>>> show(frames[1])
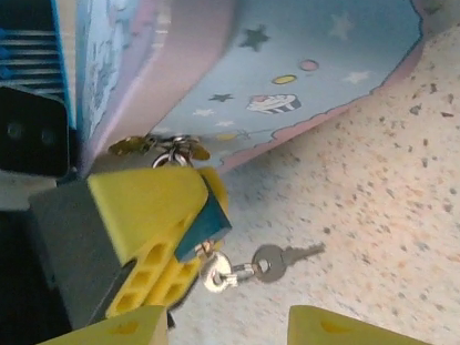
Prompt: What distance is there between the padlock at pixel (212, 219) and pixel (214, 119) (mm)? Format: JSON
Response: {"value_mm": 37}

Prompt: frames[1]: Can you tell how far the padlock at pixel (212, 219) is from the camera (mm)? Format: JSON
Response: {"value_mm": 156}

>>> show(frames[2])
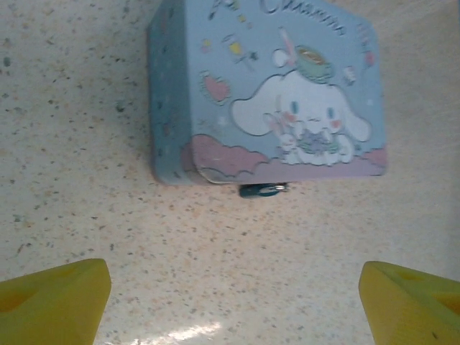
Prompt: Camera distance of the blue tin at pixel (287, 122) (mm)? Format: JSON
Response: {"value_mm": 170}

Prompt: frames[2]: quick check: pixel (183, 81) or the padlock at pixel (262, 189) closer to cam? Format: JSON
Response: {"value": "pixel (183, 81)"}

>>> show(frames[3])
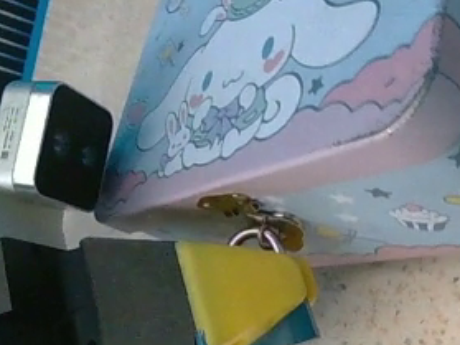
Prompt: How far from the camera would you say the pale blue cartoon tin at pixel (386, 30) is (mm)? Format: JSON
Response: {"value_mm": 155}

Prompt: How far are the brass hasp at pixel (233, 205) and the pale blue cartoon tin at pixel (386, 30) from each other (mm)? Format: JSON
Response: {"value_mm": 74}

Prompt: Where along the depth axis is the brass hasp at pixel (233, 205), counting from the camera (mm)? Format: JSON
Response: {"value_mm": 203}

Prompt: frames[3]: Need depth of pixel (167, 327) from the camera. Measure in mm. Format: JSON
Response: {"value_mm": 188}

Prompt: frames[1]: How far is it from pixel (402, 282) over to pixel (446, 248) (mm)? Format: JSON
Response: {"value_mm": 25}

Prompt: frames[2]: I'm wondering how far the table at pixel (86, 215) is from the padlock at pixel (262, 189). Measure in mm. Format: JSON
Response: {"value_mm": 122}

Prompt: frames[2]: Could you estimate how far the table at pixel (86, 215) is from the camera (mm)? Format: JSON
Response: {"value_mm": 174}

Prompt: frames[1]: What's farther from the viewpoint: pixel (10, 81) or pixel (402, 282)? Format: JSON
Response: {"value": "pixel (10, 81)"}

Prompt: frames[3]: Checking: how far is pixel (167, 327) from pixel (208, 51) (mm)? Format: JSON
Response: {"value_mm": 101}

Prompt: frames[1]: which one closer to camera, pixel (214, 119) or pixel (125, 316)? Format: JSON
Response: {"value": "pixel (125, 316)"}

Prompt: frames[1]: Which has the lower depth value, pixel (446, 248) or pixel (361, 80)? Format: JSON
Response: {"value": "pixel (361, 80)"}

